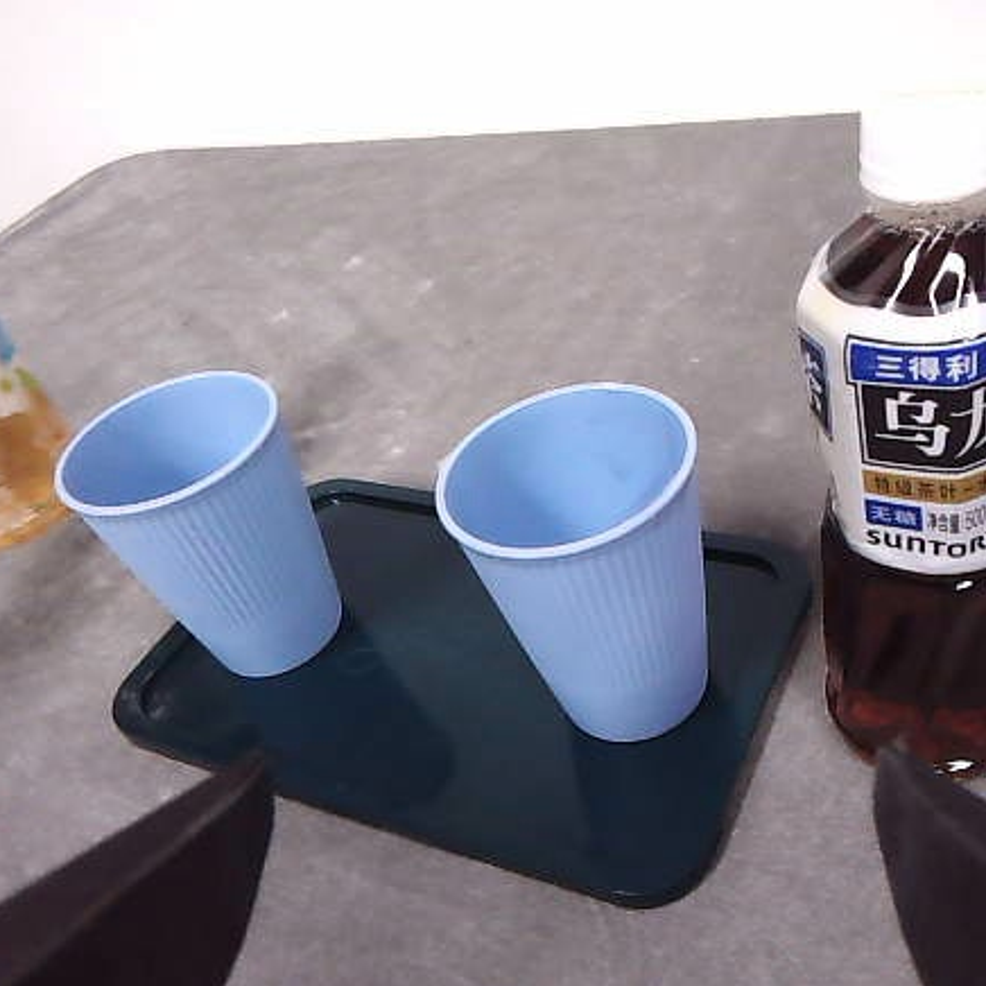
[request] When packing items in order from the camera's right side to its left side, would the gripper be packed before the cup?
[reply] Yes
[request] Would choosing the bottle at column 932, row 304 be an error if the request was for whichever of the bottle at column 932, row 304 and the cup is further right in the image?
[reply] No
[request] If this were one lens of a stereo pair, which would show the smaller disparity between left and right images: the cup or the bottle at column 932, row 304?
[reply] The cup
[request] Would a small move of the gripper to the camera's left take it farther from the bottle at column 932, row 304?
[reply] Yes
